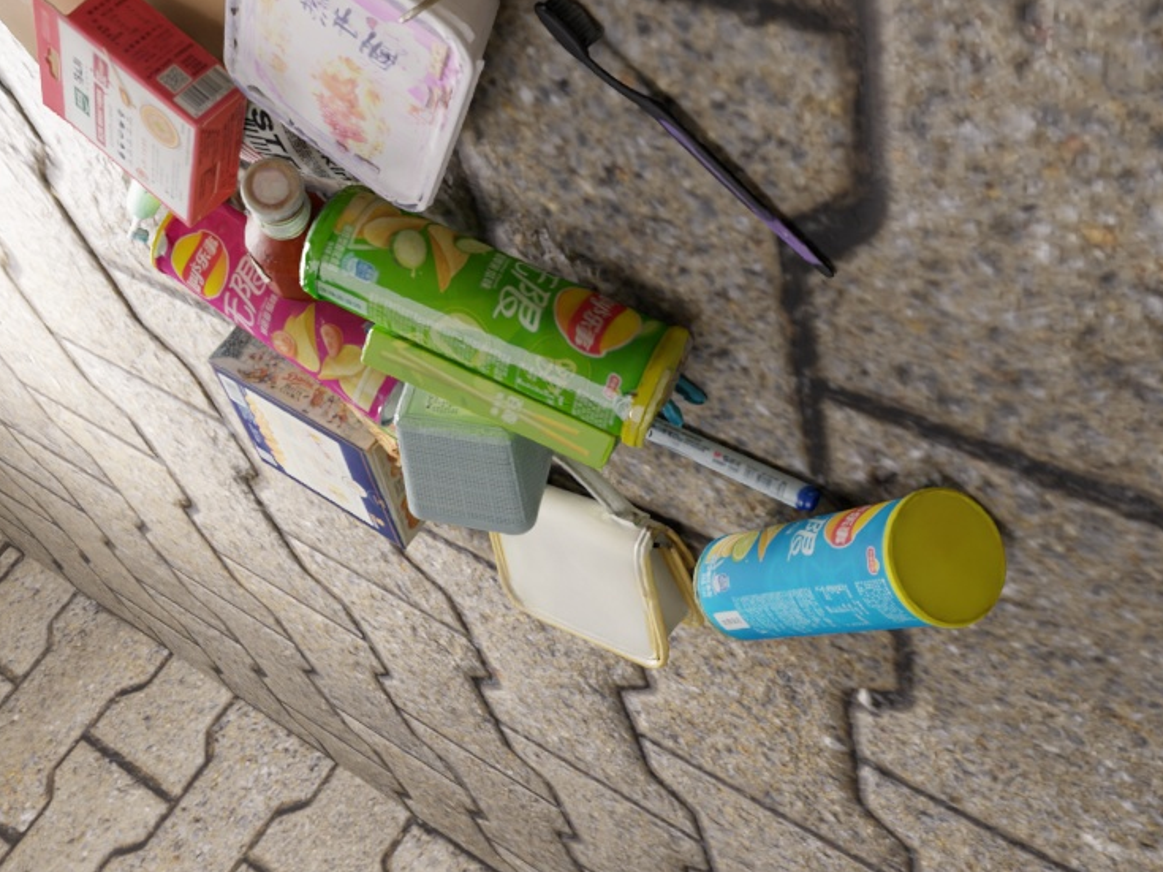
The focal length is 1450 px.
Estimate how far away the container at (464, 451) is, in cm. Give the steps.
Edge pixels: (394, 427), (549, 474)
Actual size across the line of sight ≈ 10.6 cm
Apparent size = √((549 - 394)² + (474 - 427)²) = 162 px
Depth = focal length × actual size / apparent size = 1450 × 10.6 / 162 = 94.9 cm
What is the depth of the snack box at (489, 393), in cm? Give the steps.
Edge pixels: (365, 342), (610, 456)
Actual size across the line of sight ≈ 16.1 cm
Apparent size = √((610 - 365)² + (456 - 342)²) = 270 px
Depth = focal length × actual size / apparent size = 1450 × 16.1 / 270 = 86.5 cm
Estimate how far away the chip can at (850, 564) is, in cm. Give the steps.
Edge pixels: (692, 574), (1006, 556)
Actual size across the line of sight ≈ 18.0 cm
Apparent size = √((1006 - 692)² + (574 - 556)²) = 315 px
Depth = focal length × actual size / apparent size = 1450 × 18.0 / 315 = 82.9 cm
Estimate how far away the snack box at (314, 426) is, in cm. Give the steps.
Edge pixels: (212, 369), (418, 521)
Actual size across the line of sight ≈ 22.5 cm
Apparent size = √((418 - 212)² + (521 - 369)²) = 256 px
Depth = focal length × actual size / apparent size = 1450 × 22.5 / 256 = 127.4 cm
